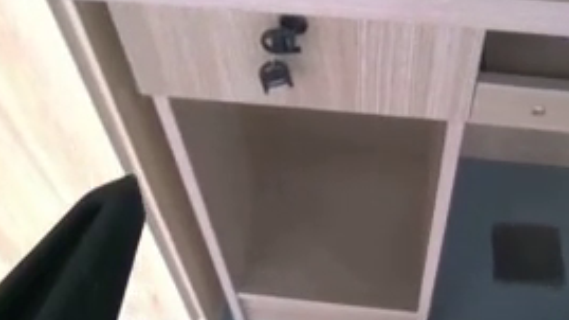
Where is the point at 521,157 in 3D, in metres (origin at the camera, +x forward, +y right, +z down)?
(1.273, 0.440, -0.003)

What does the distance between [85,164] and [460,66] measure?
1.278 ft

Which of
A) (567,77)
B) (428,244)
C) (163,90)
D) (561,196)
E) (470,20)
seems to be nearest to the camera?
(470,20)

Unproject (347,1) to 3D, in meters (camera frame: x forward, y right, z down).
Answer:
(0.504, 0.046, -0.111)

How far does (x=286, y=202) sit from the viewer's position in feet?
3.66

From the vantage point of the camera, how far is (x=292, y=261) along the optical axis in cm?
106.0

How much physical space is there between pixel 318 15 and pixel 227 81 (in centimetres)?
11.2

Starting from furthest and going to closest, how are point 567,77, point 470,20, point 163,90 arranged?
point 163,90 → point 567,77 → point 470,20

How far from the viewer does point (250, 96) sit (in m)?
0.62

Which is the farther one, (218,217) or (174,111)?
(218,217)

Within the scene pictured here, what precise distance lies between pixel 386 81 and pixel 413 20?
0.284 ft

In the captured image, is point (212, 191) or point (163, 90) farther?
point (212, 191)

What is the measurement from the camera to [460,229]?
120.8 cm

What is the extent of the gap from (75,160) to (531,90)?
0.45 m

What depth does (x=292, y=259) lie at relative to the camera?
106.2 centimetres

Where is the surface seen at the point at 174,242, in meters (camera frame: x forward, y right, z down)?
(0.862, -0.133, 0.102)

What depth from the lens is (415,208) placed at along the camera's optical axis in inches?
43.07

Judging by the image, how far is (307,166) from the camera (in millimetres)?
1150

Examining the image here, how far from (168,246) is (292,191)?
0.31 metres

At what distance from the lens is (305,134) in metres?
1.18

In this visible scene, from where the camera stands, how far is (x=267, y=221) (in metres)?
1.10

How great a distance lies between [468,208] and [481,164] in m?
0.10
